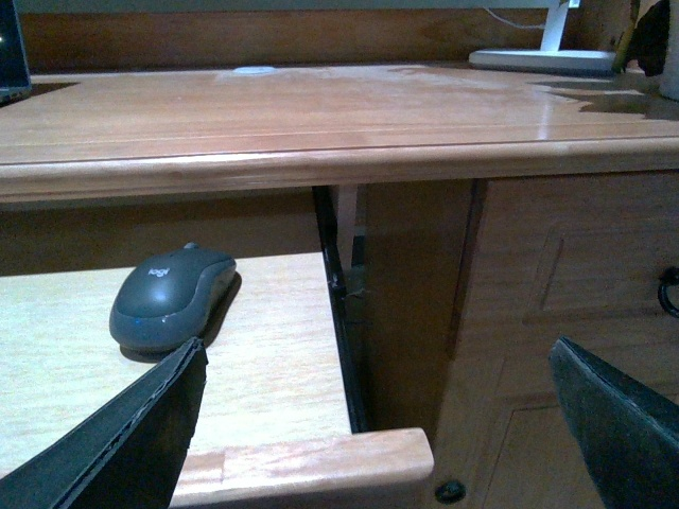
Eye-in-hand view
The real width of the mouse is roughly 5.2 cm.
Comparing the laptop and the mouse, the more distant object is the laptop.
